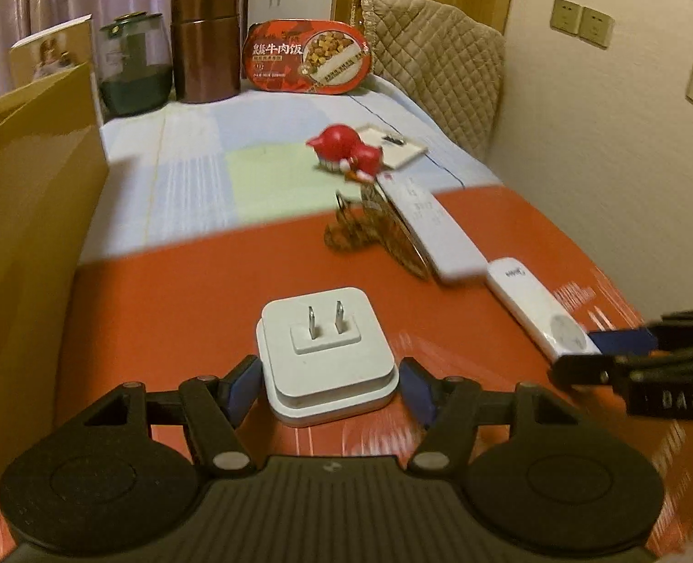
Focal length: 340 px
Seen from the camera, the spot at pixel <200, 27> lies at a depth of 36.5 cm.
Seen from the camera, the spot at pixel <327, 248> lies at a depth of 24.6 cm.
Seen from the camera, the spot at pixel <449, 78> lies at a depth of 65.2 cm.
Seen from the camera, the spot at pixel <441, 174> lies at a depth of 34.2 cm.
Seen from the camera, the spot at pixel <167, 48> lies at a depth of 39.0 cm.
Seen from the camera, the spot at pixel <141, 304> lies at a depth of 19.1 cm.
